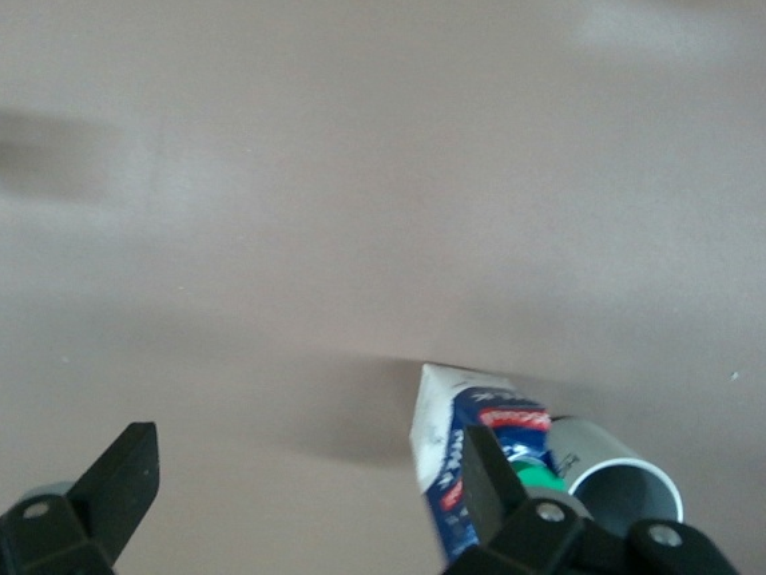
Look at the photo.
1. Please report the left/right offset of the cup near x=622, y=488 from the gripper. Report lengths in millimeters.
For the cup near x=622, y=488: 243 millimetres right.
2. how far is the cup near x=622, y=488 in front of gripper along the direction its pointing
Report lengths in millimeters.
252 millimetres from the fingertips.
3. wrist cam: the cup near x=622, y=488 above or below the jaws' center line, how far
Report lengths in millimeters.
Move 151 millimetres down.
